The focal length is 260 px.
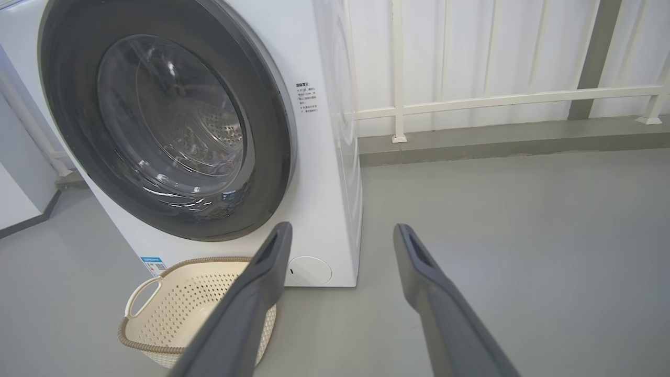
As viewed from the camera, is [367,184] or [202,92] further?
[367,184]

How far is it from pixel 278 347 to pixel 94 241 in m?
1.008

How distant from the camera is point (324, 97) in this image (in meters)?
0.404

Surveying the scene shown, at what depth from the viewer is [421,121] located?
1.337m

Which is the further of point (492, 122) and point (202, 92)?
point (492, 122)

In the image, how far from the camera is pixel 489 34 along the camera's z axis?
1.079 meters

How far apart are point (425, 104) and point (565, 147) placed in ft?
2.118

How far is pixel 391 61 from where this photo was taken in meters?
1.140

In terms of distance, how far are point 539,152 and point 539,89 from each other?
29.3 cm

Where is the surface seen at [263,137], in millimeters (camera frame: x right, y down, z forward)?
(-112, -80, 406)

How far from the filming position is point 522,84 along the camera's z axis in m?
1.159

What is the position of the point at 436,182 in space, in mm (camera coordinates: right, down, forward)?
(420, -23, 1066)

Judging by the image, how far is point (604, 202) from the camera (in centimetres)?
78.1

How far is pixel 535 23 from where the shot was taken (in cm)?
103.7

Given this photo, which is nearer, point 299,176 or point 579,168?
point 299,176

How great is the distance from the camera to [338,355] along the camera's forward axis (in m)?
0.507

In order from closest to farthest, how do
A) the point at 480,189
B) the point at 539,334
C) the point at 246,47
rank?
the point at 246,47, the point at 539,334, the point at 480,189

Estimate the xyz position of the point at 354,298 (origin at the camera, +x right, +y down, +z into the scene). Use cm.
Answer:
(4.7, 26.7, 62.2)

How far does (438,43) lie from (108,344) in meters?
1.515

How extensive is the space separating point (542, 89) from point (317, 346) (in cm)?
141.3

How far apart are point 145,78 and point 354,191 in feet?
1.592

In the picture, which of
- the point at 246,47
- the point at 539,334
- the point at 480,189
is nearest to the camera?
the point at 246,47

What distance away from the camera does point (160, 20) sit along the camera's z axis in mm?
351
